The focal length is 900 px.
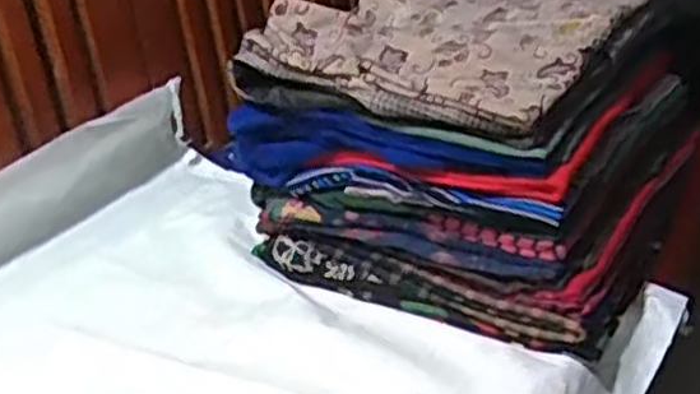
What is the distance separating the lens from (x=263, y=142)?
2.546 feet

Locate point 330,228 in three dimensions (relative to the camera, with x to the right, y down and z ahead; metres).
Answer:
(-0.016, 0.027, 0.770)

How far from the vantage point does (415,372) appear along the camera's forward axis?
680mm

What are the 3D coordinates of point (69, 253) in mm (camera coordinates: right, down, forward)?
(-264, 53, 872)

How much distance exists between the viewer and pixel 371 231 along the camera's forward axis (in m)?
0.753

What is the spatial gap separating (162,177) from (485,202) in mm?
397

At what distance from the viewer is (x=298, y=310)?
74.2 centimetres

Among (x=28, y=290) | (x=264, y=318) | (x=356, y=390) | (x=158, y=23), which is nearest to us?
(x=356, y=390)

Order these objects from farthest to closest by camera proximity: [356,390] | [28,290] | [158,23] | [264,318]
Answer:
1. [158,23]
2. [28,290]
3. [264,318]
4. [356,390]

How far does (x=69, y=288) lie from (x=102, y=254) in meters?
0.062

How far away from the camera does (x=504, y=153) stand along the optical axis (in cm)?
66.5

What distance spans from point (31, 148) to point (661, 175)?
22.19 inches

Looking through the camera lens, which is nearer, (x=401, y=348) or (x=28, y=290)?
(x=401, y=348)

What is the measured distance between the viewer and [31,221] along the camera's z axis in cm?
84.2

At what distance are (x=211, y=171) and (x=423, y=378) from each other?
37.3 cm

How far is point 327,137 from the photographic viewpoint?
74.1 centimetres

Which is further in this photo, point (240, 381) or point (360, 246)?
point (360, 246)

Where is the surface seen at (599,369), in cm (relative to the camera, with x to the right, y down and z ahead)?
(19.2, 13.2, 68.6)

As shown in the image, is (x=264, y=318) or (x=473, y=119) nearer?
(x=473, y=119)

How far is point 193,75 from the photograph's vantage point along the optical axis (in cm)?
98.2

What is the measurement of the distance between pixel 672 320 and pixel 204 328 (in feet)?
1.256

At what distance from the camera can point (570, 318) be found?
2.218ft

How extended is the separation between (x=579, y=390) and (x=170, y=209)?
0.441 meters
